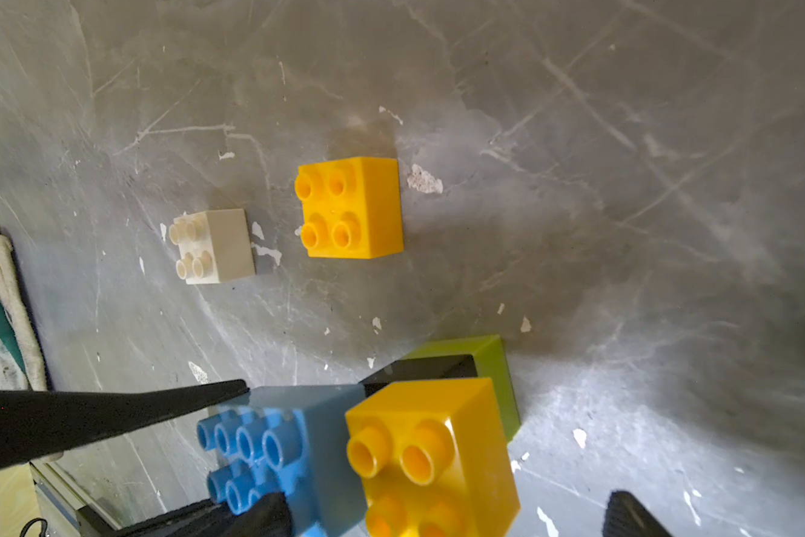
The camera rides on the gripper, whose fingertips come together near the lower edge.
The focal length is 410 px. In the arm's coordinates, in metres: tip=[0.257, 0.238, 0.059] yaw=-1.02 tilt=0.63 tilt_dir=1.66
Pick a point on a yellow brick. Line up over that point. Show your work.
Yellow brick: at (427, 440)
Going straight down, the gripper lands at: (442, 513)
Error right in the image ≈ 0.001 m
Error up in the image ≈ 0.021 m
Image right, in the arm's axes = (cos(yaw), sin(yaw)) = (cos(-1.02), sin(-1.02)) = (0.523, -0.852)
Image up, in the arm's axes = (-sin(yaw), cos(yaw)) = (0.852, 0.523)
Move = error right · image right + error up · image up = 0.001 · (0.523, -0.852) + 0.021 · (0.852, 0.523) = (0.018, 0.010) m
Target = tip + move = (0.257, 0.238) + (0.018, 0.010) = (0.275, 0.248) m
Length of the move = √(0.018² + 0.010²) = 0.021 m
Lined up before the move (within 0.02 m)? 0.021 ≥ 0.02, so no
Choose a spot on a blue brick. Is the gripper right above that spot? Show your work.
Blue brick: at (282, 438)
Going straight down, the gripper lands at: (442, 513)
Error right in the image ≈ -0.034 m
Error up in the image ≈ 0.015 m
Image right, in the arm's axes = (cos(yaw), sin(yaw)) = (cos(-1.02), sin(-1.02)) = (0.523, -0.852)
Image up, in the arm's axes = (-sin(yaw), cos(yaw)) = (0.852, 0.523)
Move = error right · image right + error up · image up = -0.034 · (0.523, -0.852) + 0.015 · (0.852, 0.523) = (-0.005, 0.037) m
Target = tip + move = (0.257, 0.238) + (-0.005, 0.037) = (0.252, 0.275) m
Length of the move = √((-0.005)² + 0.037²) = 0.037 m
Lined up (within 0.02 m)? 0.037 ≥ 0.02, so no
